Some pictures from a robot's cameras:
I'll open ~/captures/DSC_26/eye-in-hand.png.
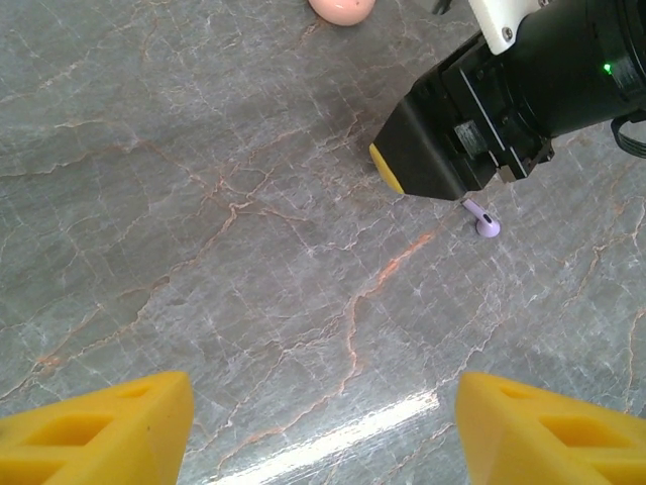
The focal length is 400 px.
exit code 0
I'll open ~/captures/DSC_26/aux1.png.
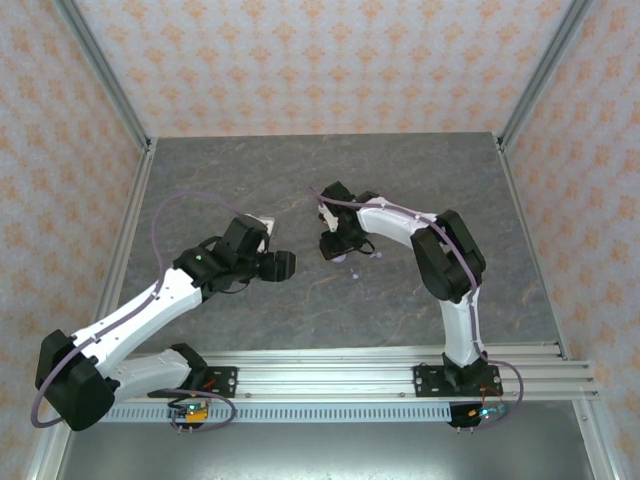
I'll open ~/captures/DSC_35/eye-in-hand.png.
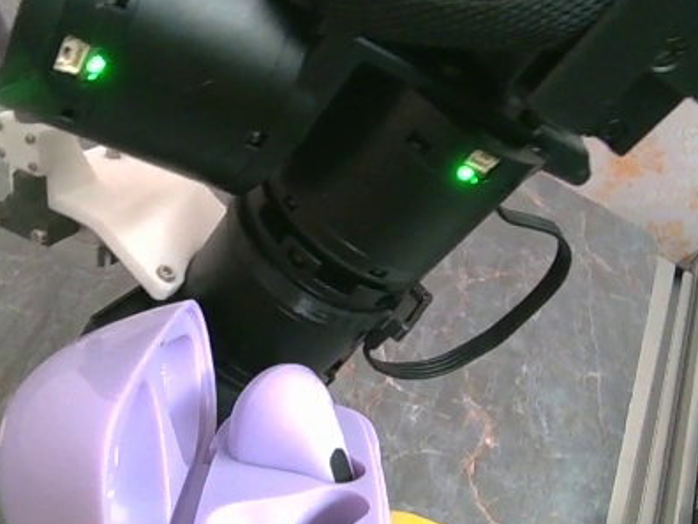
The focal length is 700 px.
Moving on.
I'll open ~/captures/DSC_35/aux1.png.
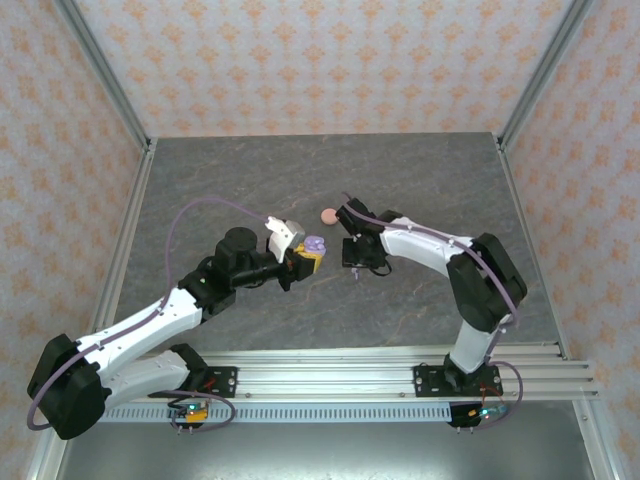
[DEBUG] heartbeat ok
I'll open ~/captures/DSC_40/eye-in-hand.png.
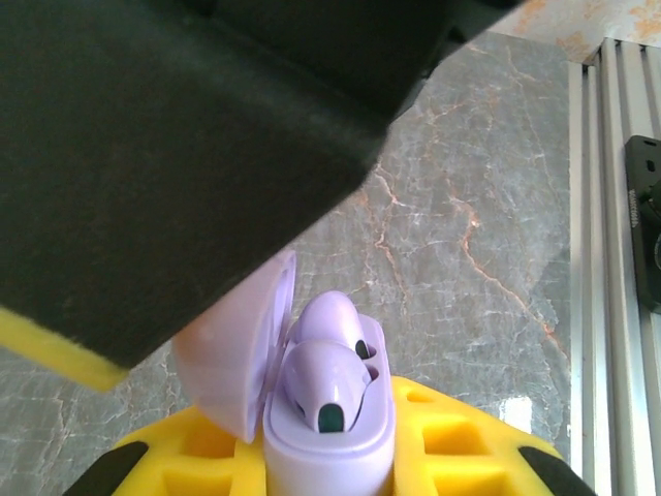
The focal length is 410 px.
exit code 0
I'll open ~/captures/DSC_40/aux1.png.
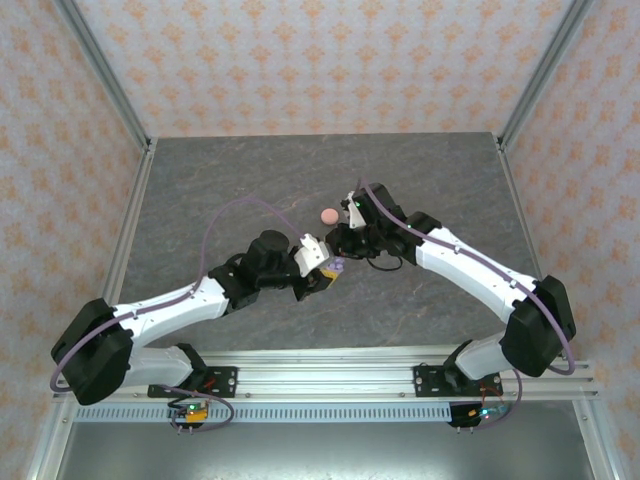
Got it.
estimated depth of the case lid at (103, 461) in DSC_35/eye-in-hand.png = 0.056 meters
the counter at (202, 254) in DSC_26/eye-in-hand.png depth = 0.228 meters
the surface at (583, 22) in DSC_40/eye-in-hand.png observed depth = 0.516 meters
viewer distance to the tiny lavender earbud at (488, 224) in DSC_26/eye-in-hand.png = 0.276 meters
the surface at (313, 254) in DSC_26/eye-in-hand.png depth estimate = 0.248 meters
